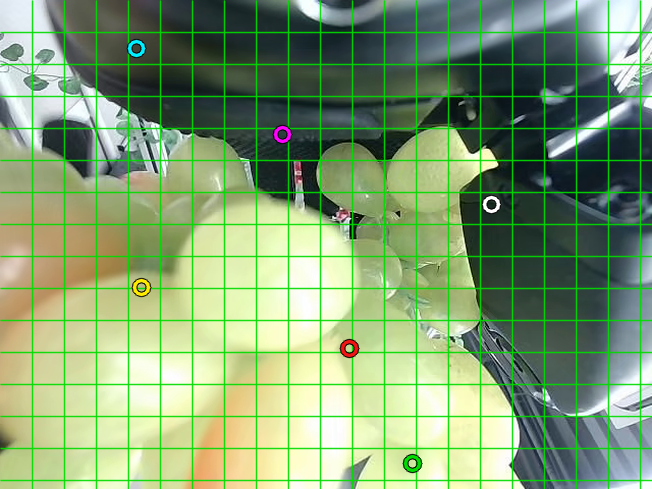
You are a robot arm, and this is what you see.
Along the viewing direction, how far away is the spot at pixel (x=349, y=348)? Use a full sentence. The range from the camera to the spot at pixel (x=349, y=348) is 6.8 cm.
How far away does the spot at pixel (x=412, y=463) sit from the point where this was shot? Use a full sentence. The spot at pixel (x=412, y=463) lies at roughly 7.8 cm from the camera.
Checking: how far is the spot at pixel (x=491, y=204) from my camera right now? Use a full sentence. In camera coordinates, the spot at pixel (x=491, y=204) has a depth of 6.7 cm.
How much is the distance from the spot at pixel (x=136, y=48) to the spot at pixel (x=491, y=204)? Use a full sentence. The vector from the spot at pixel (x=136, y=48) to the spot at pixel (x=491, y=204) has a length of 7.1 cm.
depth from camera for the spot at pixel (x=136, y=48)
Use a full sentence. In camera coordinates, the spot at pixel (x=136, y=48) has a depth of 4.9 cm.
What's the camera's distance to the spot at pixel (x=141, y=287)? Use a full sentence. The range from the camera to the spot at pixel (x=141, y=287) is 6.3 cm.
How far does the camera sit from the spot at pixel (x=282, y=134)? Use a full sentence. In camera coordinates, the spot at pixel (x=282, y=134) has a depth of 6.4 cm.
